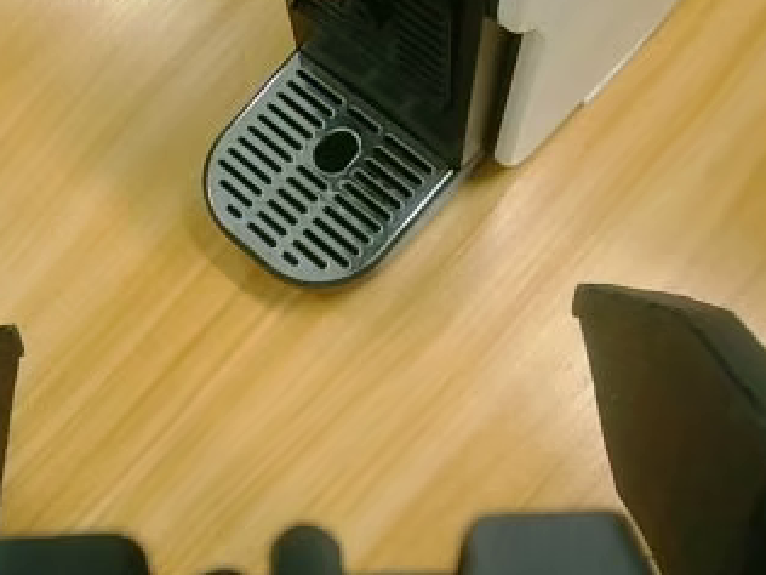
### Teleop here, how wide is the drip tray at (318,180) so I can set the jaws (cm)? Reply in plain English.
roughly 8 centimeters

